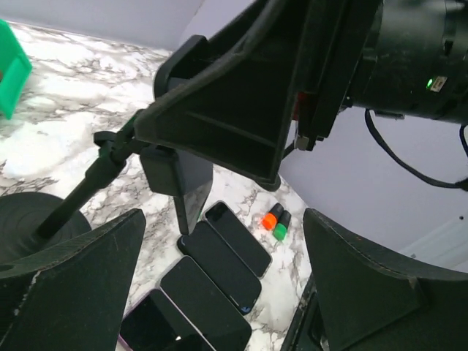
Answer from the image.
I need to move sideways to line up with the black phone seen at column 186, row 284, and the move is six centimetres to the left.
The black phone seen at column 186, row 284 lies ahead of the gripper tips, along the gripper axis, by five centimetres.
